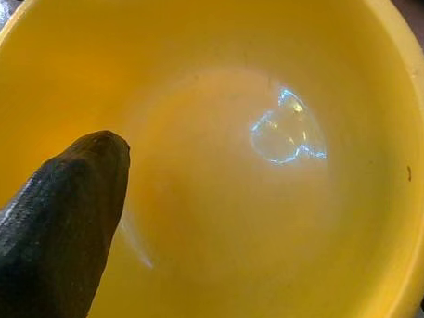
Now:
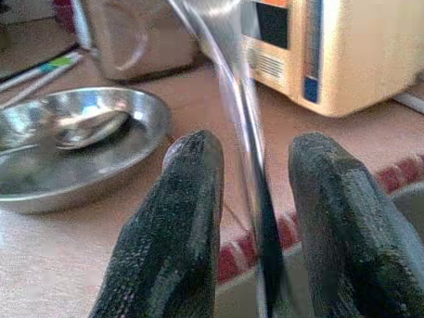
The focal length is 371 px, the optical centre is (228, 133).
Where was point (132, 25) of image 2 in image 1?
out of view
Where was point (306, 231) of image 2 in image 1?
on the gripper
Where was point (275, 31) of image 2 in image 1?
out of view
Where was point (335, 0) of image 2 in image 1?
out of view
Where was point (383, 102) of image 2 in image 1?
out of view
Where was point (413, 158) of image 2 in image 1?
out of view
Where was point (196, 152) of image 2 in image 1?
on the gripper
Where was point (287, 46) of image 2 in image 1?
out of view
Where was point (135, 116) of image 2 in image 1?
out of view
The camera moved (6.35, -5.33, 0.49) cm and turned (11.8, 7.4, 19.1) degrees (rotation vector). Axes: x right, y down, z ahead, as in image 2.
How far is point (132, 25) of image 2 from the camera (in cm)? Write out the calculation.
In image 1: out of view, so can't triangulate
Depth by eye ≈ 39.5 cm
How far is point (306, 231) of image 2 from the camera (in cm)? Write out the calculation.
In image 1: it moves with the camera, so can't triangulate
Depth by eye ≈ 8.2 cm
